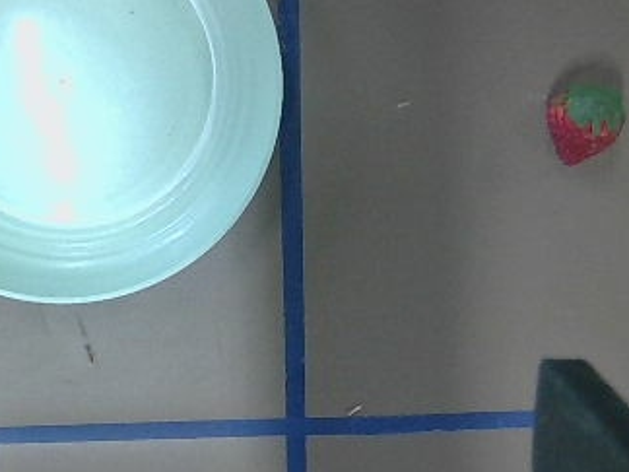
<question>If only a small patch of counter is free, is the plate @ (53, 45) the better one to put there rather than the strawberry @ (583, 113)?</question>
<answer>no</answer>
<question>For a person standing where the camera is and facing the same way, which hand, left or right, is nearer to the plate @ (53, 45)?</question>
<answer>left</answer>
